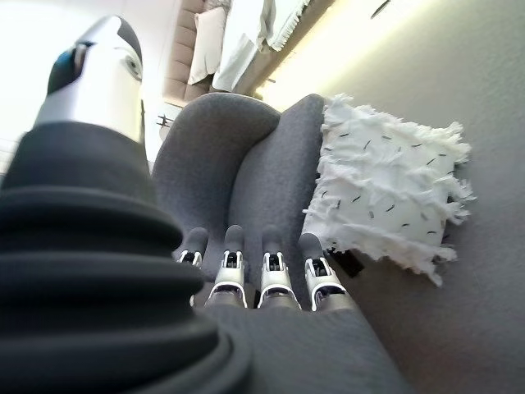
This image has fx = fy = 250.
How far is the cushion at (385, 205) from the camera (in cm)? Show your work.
Physical size ~ 35.5 cm
Edge pixels: (373, 259), (406, 122)
Size in the image = sqrt((406 - 373)**2 + (259 - 122)**2) = 141 px
Distance from the camera = focal length * physical size / size in the image = 250 * 35.5 / 141 = 62.9 cm
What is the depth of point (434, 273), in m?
0.676
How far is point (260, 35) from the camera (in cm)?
152.9
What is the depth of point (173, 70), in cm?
257.7
